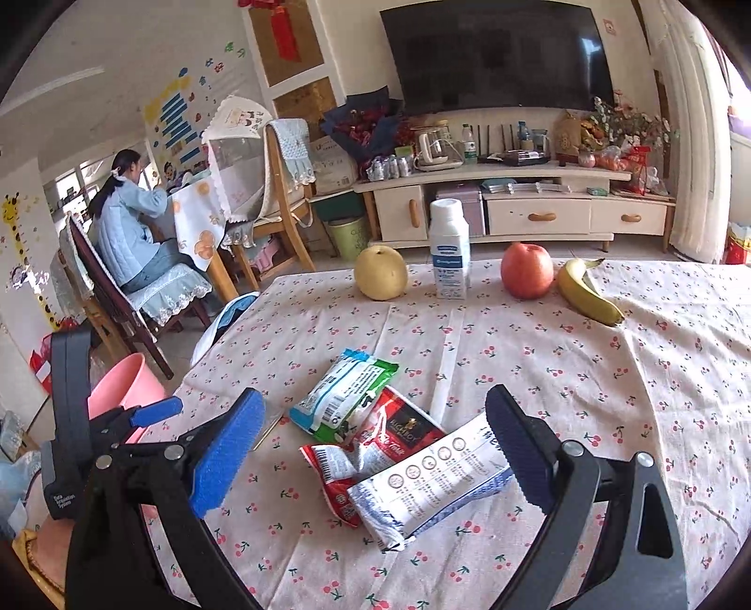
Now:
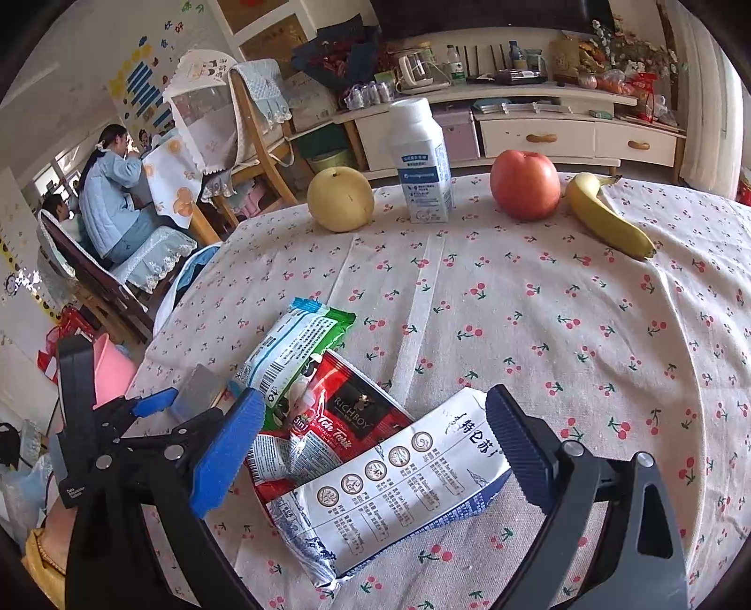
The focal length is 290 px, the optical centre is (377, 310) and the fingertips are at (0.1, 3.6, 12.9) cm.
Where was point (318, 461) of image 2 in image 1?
[376, 465]
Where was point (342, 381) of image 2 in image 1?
[397, 408]
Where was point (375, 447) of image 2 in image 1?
[428, 446]
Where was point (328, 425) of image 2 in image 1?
[386, 439]
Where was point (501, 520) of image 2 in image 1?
[513, 500]
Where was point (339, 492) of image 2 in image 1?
[404, 478]
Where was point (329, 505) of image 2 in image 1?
[397, 487]
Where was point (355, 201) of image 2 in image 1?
[395, 276]
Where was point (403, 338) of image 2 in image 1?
[436, 382]
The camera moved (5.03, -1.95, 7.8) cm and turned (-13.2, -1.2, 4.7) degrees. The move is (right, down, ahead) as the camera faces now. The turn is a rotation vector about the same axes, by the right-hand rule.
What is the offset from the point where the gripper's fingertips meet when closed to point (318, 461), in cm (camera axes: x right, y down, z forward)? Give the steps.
Match in image 1: (376, 465)
Lens distortion: noticeable, but triangulation still works here
Corrected for the turn = (376, 465) rotated by (13.2, 1.2, -4.7) degrees = (391, 387)
Disparity in y = 387 - 461 = -74 px
Pixels from centre = 387 - 310 = 77 px
Depth = (focal length * move down - pixels from centre * move ahead) / disparity = (290 * (-1.95) - 77 * 7.8) / (-74) = (-565.5 - 600.6) / (-74) = -1166.1 / (-74) = 15.8 cm
Right of the camera ≈ -3.7 cm
Down from the camera ≈ 9.2 cm
Offset = (right, down, depth) - fingertips = (-3.7, 9.2, 15.8) - (0.1, 3.6, 12.9) = (-3.8, 5.6, 2.9) cm
Between the fingers? no
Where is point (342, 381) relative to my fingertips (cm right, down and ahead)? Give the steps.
Match in image 1: (397, 408)
Lens distortion: small
Corrected for the turn = (397, 408) rotated by (13.2, 1.2, -4.7) degrees = (407, 336)
Disparity in x = 407 - 342 = 65 px
Pixels from centre = 407 - 377 = 30 px
Depth = (focal length * move right - pixels from centre * move ahead) / disparity = (290 * 5.03 - 30 * 7.8) / 65 = (1458.7 - 234) / 65 = 1224.7 / 65 = 18.8 cm
Right of the camera = (x - centre x) * depth / focal length = (342 - 377) * 18.8 / 290 = -2.3 cm
Down from the camera = (y - centre y) * depth / focal length = (381 - 310) * 18.8 / 290 = 4.6 cm
Offset = (right, down, depth) - fingertips = (-2.3, 4.6, 18.8) - (0.1, 3.6, 12.9) = (-2.4, 1.0, 5.9) cm
Between the fingers? no
